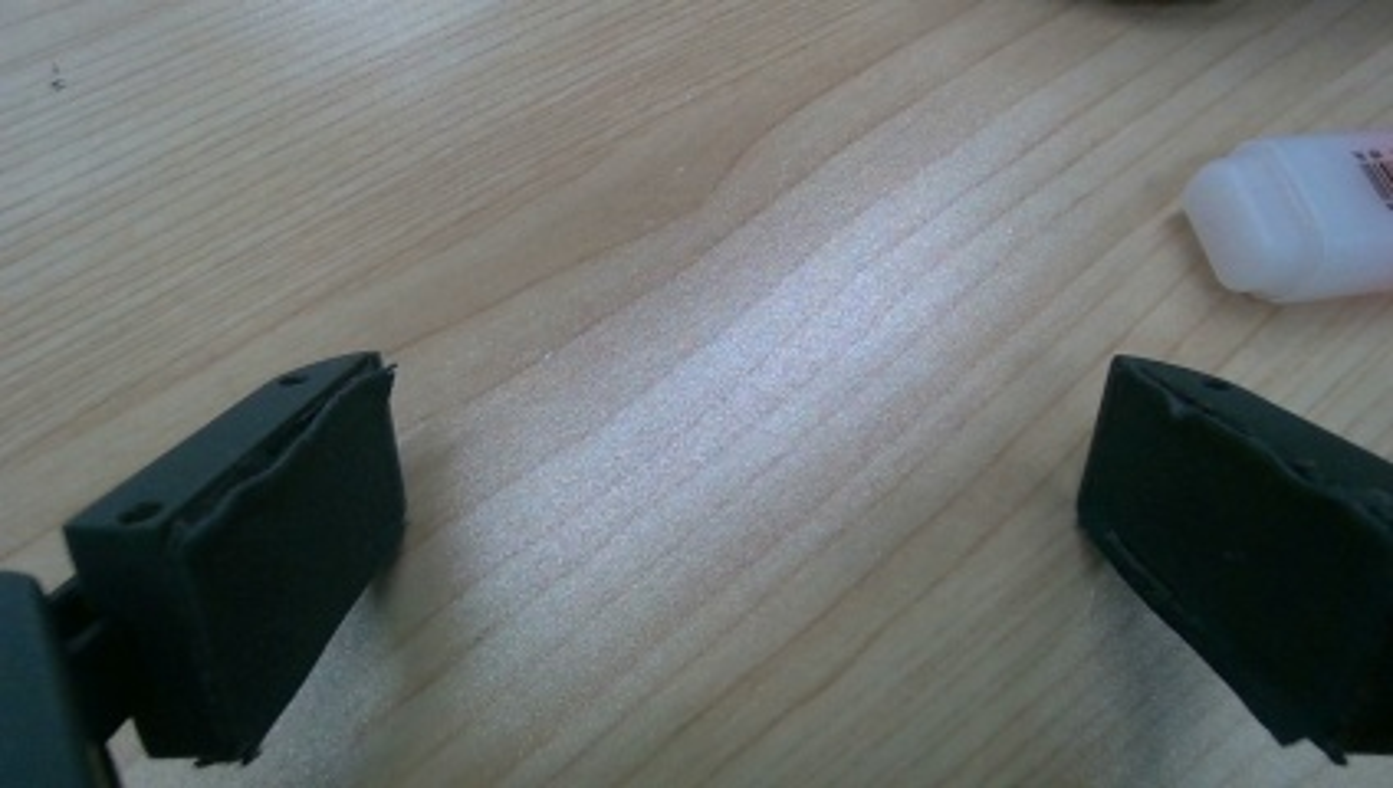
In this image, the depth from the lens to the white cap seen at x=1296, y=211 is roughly 4in.
